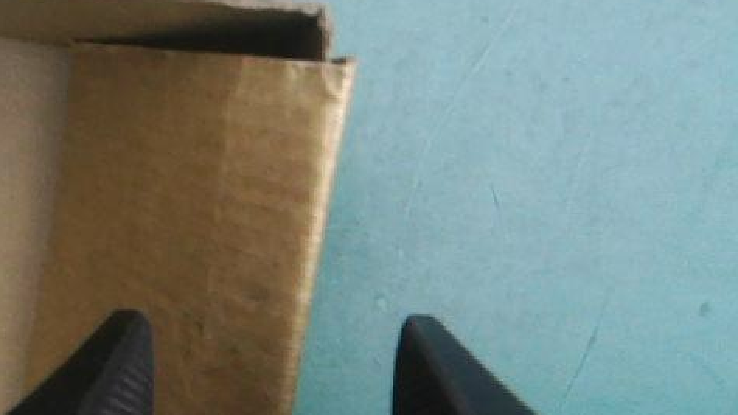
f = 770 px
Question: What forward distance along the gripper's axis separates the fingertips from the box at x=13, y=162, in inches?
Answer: About 3.8 in.

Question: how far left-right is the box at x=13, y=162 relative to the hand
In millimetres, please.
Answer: It comes to 71 mm left.

